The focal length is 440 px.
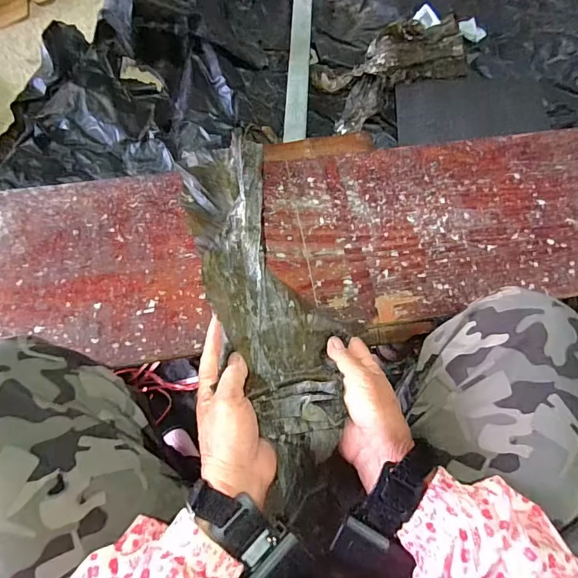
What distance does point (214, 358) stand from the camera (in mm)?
408

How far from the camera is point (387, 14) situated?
3.660ft

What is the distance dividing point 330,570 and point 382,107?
944 mm

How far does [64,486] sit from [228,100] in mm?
862

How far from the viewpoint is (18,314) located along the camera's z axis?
19.36 inches

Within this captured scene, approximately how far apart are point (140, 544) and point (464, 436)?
0.936 feet

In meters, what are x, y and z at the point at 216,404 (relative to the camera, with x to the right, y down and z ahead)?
(-0.061, 0.095, 0.375)

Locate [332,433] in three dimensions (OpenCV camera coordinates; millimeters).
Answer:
(39, 127, 404)

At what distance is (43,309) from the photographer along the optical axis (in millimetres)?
496

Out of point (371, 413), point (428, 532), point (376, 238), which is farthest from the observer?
point (376, 238)

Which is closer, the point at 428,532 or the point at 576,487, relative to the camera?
the point at 428,532

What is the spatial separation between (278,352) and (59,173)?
73.6 cm

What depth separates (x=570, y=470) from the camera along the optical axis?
386 millimetres

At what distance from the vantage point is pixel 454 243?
547 millimetres

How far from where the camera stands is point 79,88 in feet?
3.083

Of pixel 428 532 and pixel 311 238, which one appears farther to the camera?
pixel 311 238

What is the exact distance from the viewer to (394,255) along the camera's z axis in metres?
0.538

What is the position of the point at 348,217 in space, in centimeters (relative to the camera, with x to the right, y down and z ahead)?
(7.7, -9.4, 55.7)

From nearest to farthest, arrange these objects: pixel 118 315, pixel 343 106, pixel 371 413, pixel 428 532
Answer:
1. pixel 428 532
2. pixel 371 413
3. pixel 118 315
4. pixel 343 106

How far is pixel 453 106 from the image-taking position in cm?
98.2

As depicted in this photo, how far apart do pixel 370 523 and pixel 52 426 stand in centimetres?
26.4

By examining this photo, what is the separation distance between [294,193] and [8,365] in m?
0.365
